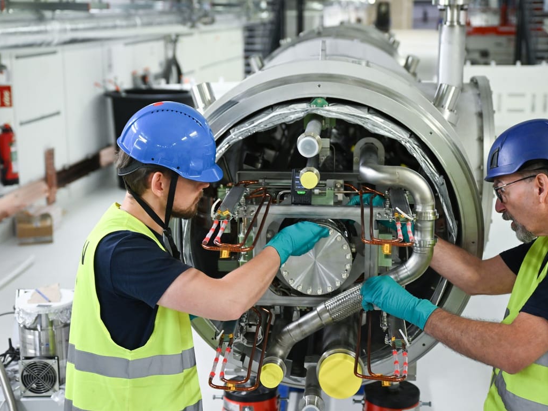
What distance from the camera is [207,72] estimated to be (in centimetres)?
985

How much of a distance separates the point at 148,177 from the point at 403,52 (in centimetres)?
1162

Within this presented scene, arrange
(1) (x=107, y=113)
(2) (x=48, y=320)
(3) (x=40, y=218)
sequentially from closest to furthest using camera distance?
(2) (x=48, y=320) < (3) (x=40, y=218) < (1) (x=107, y=113)

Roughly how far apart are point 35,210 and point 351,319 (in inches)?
138

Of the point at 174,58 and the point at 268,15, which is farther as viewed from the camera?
the point at 268,15

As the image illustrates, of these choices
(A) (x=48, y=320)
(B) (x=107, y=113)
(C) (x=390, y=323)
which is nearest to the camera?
(C) (x=390, y=323)

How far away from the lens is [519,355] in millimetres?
1523

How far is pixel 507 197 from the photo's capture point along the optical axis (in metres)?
1.67

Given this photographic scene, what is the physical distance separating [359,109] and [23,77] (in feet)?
12.5

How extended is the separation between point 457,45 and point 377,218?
1.03 m

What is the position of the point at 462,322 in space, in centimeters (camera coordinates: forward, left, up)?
(164, -45, -28)

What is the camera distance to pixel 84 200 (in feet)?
19.4

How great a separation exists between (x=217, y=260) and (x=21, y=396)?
0.77 m

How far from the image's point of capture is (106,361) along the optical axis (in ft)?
5.07

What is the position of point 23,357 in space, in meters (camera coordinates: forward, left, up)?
(2.31, 0.82, -0.50)

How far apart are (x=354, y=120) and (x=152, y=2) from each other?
5.91 metres

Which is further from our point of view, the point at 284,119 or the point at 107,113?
the point at 107,113

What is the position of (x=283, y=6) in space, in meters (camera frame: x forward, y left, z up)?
(11.33, -0.15, 3.25)

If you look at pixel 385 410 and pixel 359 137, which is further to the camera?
pixel 359 137

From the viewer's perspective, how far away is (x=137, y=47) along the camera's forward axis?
7.24 meters

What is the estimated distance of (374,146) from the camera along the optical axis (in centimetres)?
210

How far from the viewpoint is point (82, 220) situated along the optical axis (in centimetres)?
530

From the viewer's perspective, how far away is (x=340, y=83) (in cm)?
180
